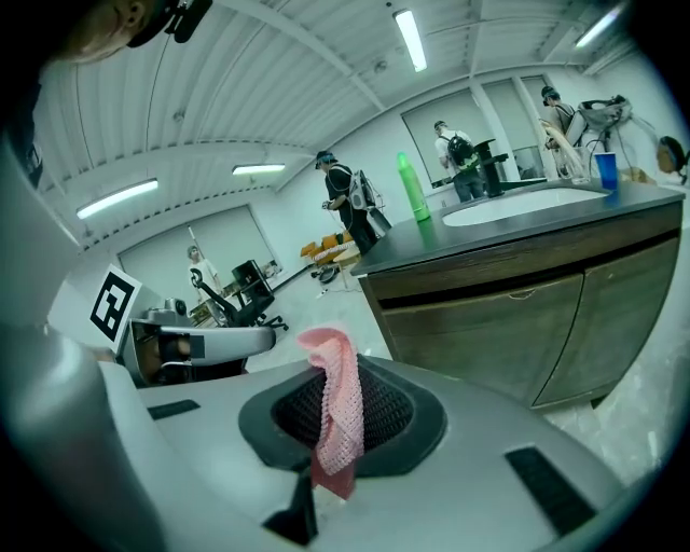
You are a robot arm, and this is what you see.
- the surface at (413, 201) depth from viewpoint: 0.46 metres
- depth reading for the cloth located at (335, 412): 0.08 metres
- the surface at (286, 183) ↔ the cloth located at (335, 412) distance: 5.32 metres
